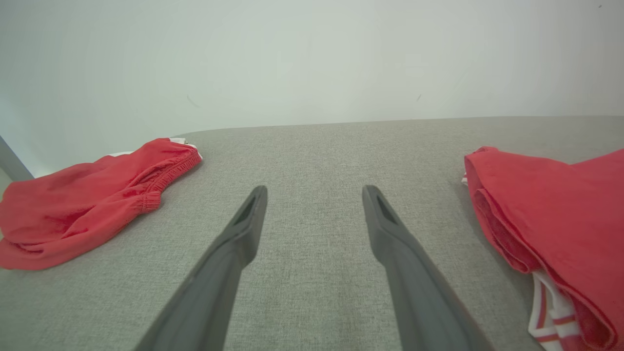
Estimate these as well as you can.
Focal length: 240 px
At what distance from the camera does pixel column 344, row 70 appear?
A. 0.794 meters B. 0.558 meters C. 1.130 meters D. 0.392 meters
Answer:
B. 0.558 meters
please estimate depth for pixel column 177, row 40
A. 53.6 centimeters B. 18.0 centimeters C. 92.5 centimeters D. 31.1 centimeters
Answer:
A. 53.6 centimeters
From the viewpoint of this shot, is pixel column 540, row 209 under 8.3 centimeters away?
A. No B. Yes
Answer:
A. No
